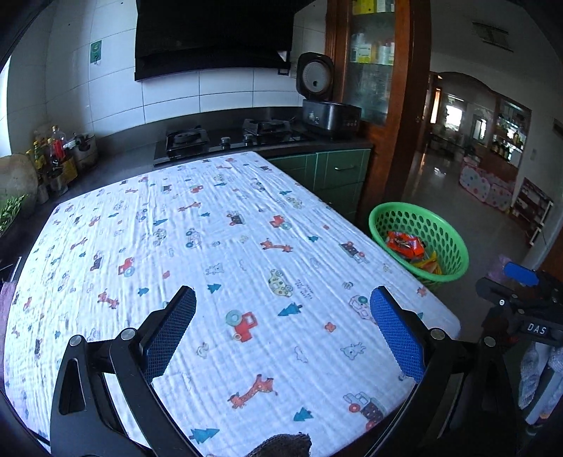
- does the point at (x=197, y=127) exceed 200 cm in distance from the camera
- no
- How far away from the viewer does the point at (x=208, y=73) sit (cm)? Use a full sentence.
- Looking through the camera, the point at (x=208, y=73) is about 93.5 cm away.
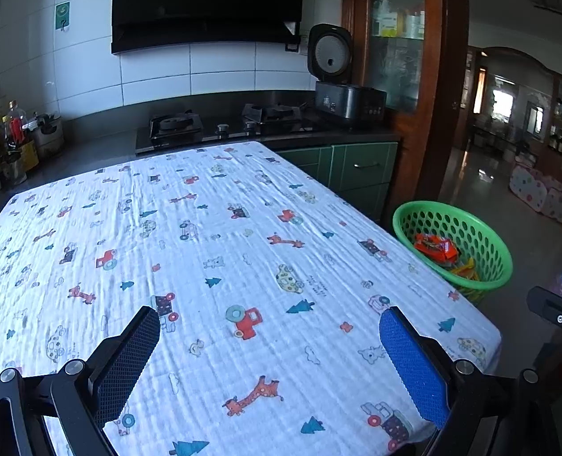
- does the point at (x=357, y=108) exceed 60 cm in distance from the camera
- yes
- How far away from the viewer does the point at (x=299, y=163) sit (cm)? Use a full sentence.
- Looking through the camera, the point at (x=299, y=163) is about 98.3 cm away.
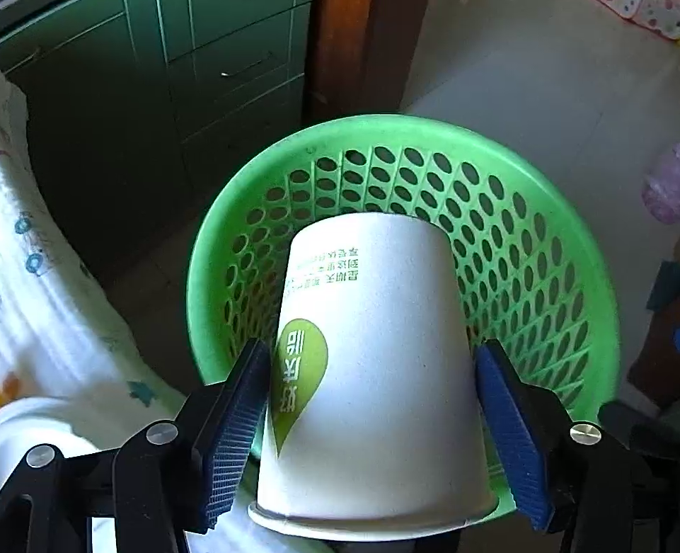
- does the point at (x=209, y=129) exceed 40 cm in distance from the camera
- yes
- How far away from the viewer does the point at (x=442, y=195) sit (cm)? Use a full sentence.
- Looking through the camera, the point at (x=442, y=195) is about 35.1 cm away.
